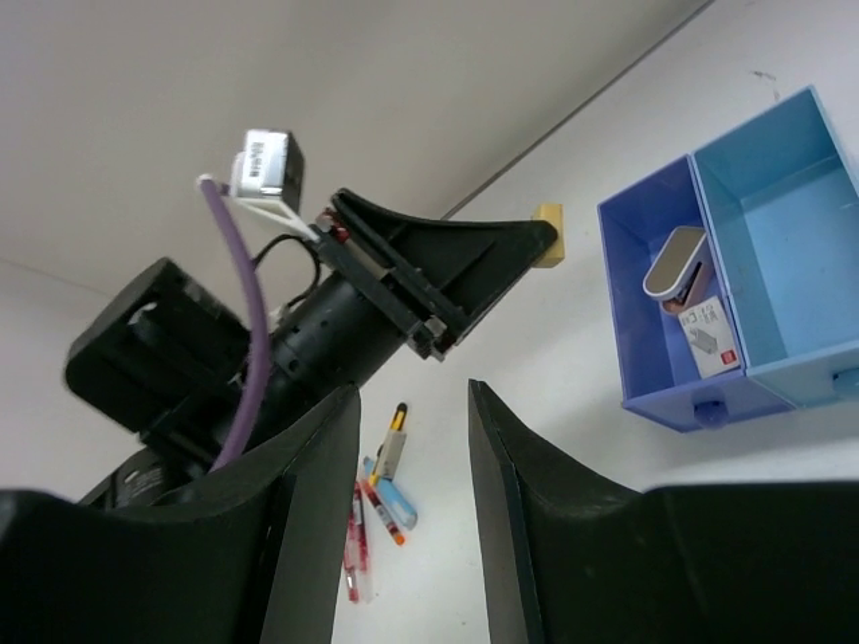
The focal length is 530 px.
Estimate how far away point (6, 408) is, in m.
0.736
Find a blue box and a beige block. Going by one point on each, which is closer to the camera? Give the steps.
Blue box: pixel (776, 181), depth ≈ 36.9 cm
Beige block: pixel (550, 213), depth ≈ 30.3 cm
Comparison: 30.3 < 36.9
Closer to the camera: beige block
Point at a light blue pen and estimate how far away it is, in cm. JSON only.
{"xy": [392, 497], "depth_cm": 58.4}
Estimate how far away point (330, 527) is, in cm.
10.5
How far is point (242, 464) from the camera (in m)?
0.090
